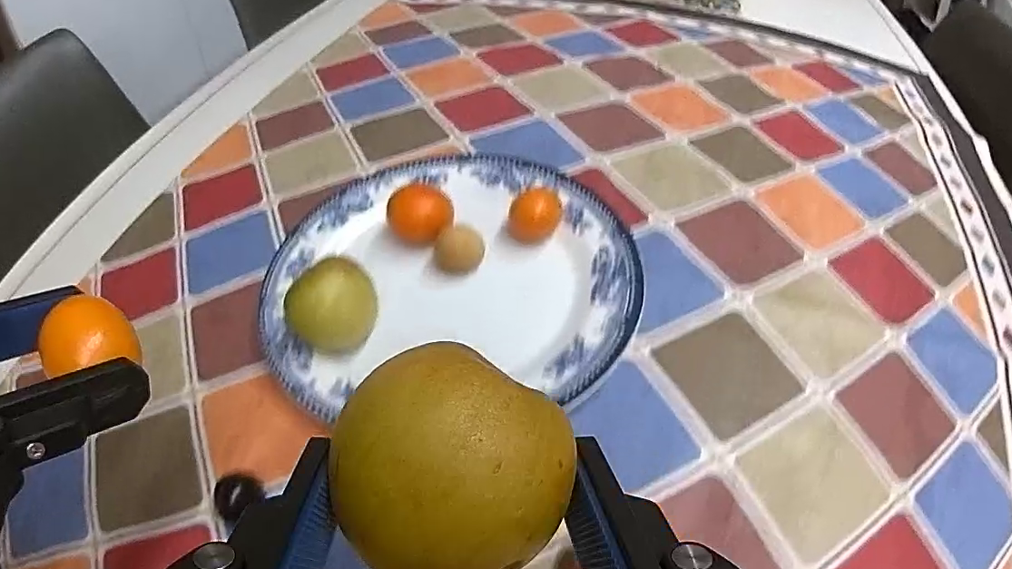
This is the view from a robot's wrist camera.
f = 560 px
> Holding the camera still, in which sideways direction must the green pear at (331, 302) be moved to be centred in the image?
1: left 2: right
2
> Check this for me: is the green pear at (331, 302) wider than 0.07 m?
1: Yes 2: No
2
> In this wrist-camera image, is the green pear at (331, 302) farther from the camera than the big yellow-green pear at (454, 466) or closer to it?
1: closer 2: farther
2
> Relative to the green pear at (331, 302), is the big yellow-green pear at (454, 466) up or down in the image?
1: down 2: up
1
